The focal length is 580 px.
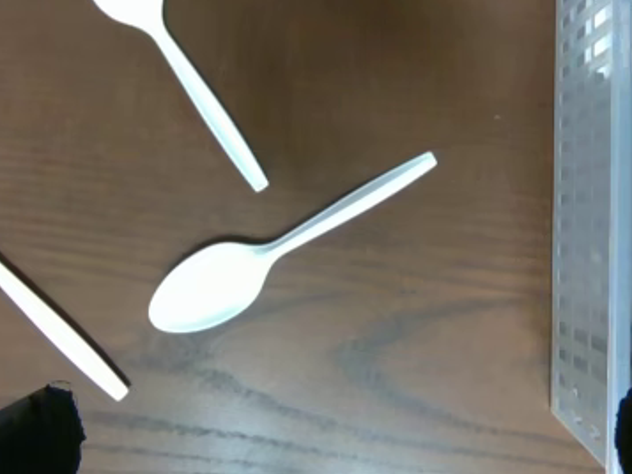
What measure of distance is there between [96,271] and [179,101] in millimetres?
99

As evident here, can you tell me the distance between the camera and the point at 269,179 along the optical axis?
1.008 ft

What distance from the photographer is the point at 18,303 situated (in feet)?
1.005

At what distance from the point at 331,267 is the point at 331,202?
0.035m

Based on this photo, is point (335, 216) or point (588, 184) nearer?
point (588, 184)

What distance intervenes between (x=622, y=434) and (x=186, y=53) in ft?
0.905

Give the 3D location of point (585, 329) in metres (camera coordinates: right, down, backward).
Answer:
(0.125, 0.043, -0.261)

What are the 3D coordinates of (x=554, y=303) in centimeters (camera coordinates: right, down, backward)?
(12.9, 3.6, -30.4)

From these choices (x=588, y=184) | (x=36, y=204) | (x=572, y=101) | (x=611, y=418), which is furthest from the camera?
(x=36, y=204)

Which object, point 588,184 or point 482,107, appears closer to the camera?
point 588,184

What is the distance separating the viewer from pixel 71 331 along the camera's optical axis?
30.7 centimetres

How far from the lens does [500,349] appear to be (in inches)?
12.20

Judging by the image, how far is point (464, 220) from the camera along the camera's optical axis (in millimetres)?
309

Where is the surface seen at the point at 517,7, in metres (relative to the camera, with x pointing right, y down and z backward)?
(0.112, -0.127, -0.308)

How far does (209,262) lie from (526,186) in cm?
17.6

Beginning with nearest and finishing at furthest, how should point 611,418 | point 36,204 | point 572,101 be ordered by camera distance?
point 611,418 → point 572,101 → point 36,204

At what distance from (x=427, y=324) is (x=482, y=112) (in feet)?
0.392

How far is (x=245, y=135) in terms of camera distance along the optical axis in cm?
30.7

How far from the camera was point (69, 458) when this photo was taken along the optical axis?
0.097 metres

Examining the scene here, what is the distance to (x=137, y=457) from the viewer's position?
308mm

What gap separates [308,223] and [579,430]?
0.168 meters

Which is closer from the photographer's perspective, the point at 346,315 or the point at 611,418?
the point at 611,418

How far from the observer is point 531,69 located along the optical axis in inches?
12.14
